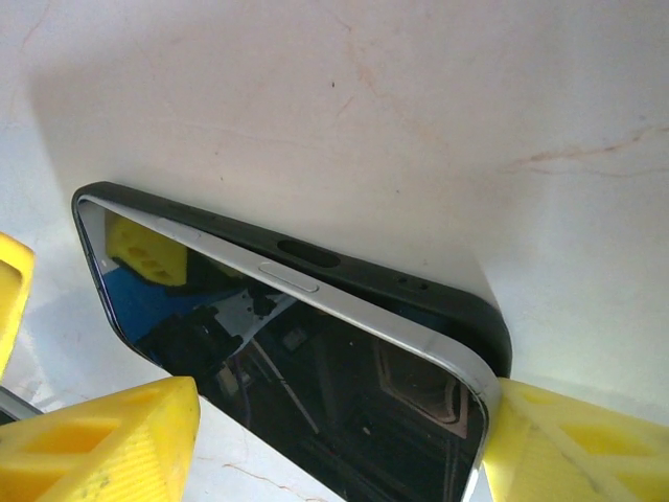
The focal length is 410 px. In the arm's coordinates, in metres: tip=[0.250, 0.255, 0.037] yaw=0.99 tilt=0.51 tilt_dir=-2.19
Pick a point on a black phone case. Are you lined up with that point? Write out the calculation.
Black phone case: pixel (454, 313)
Going straight down, the gripper lands at: (382, 338)
Error right in the picture ≈ 0.020 m
Error up in the picture ≈ 0.023 m
Picture right, in the arm's axes = (cos(yaw), sin(yaw)) = (cos(0.99), sin(0.99)) = (0.549, 0.836)
Picture up, in the arm's axes = (-sin(yaw), cos(yaw)) = (-0.836, 0.549)
Move = error right × picture right + error up × picture up = 0.020 × (0.549, 0.836) + 0.023 × (-0.836, 0.549) = (-0.008, 0.029) m
Target = tip + move = (0.250, 0.255) + (-0.008, 0.029) = (0.242, 0.284) m
Distance to move = √((-0.008)² + 0.029²) = 0.030 m
Lined up (within 0.02 m)? 0.030 ≥ 0.02, so no
